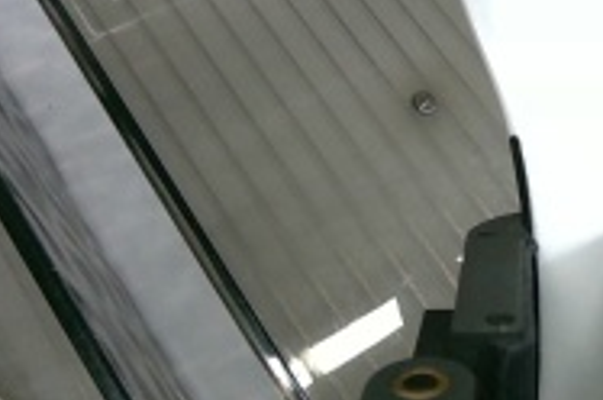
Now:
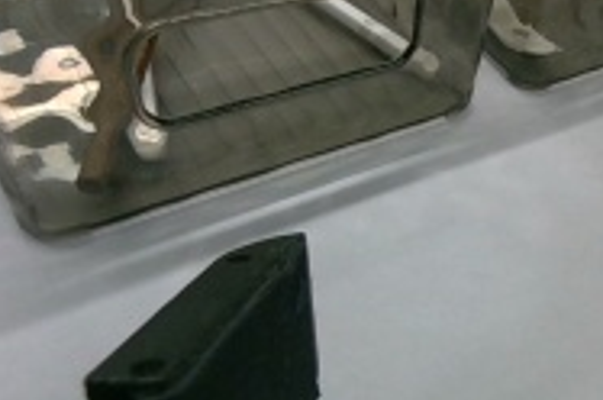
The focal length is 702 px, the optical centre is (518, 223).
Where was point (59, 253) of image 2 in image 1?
out of view
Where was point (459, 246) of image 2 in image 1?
out of view
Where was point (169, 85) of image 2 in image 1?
out of view
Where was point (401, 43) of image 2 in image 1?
out of view
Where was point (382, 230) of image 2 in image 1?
out of view
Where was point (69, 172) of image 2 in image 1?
out of view
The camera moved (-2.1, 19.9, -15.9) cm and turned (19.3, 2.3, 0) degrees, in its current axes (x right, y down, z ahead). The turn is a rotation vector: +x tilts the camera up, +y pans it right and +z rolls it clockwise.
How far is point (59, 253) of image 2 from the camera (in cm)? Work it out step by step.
Match in image 1: out of view, so can't triangulate
Depth by eye ≈ 18.9 cm
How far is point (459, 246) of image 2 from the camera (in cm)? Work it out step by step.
Match in image 1: out of view, so can't triangulate
Depth by eye ≈ 22.1 cm
